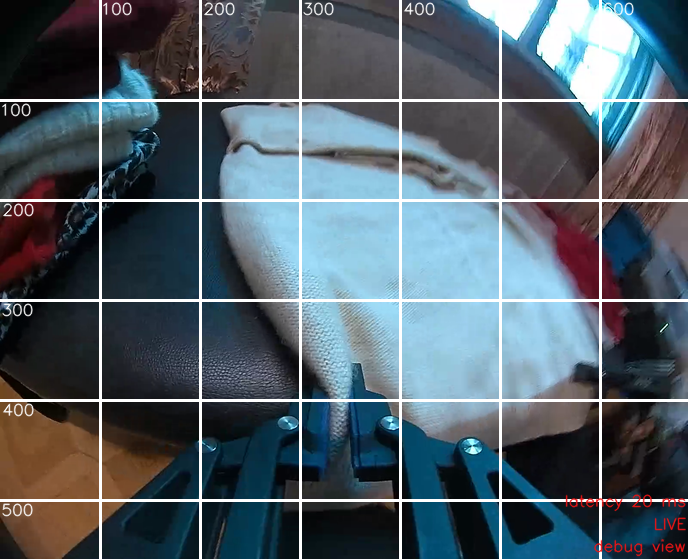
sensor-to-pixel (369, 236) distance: 0.21 meters.
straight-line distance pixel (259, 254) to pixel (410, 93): 0.72 meters.
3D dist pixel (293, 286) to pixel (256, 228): 0.05 meters.
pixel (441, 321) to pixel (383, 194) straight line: 0.15 meters.
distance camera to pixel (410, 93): 0.56 meters.
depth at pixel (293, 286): 0.13 meters.
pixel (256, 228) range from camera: 0.15 meters.
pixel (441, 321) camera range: 0.18 meters.
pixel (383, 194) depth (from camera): 0.26 meters.
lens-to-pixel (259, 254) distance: 0.14 meters.
